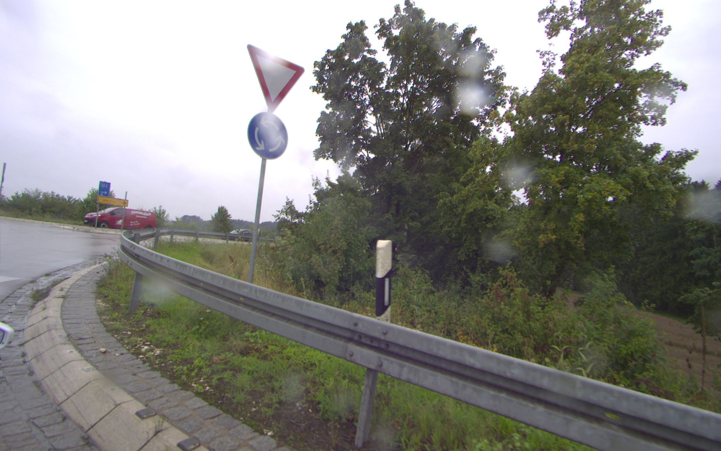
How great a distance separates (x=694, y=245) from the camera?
255 feet

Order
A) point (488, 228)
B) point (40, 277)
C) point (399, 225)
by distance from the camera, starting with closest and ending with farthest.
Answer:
point (40, 277) < point (488, 228) < point (399, 225)

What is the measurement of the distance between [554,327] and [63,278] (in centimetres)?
867

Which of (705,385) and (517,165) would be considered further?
(705,385)

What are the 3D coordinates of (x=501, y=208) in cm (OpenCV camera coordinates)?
(528, -100, 1400)

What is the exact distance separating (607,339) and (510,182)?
4.47 metres

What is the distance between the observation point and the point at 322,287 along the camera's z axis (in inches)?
337

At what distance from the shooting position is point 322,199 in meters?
13.4

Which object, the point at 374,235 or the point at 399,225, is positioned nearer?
the point at 374,235

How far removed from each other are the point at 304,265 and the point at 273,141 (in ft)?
13.8

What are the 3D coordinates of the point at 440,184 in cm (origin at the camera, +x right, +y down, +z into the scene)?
(311, -195, 1477)

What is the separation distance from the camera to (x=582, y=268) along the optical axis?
25.8ft

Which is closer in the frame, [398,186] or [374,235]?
[374,235]

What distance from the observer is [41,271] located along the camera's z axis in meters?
7.30

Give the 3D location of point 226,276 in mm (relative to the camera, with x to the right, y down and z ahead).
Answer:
(-4024, 1170, 10989)

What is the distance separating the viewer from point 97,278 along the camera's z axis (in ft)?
22.0

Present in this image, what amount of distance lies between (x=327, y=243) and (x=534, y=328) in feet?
14.6

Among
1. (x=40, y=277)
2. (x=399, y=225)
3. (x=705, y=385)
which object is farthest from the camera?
(x=705, y=385)

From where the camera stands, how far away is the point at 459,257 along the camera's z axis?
42.4ft

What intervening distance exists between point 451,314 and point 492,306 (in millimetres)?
931

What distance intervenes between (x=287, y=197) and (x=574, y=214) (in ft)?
32.2

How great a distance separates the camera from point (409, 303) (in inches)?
302

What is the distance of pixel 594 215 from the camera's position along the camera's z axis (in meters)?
6.58
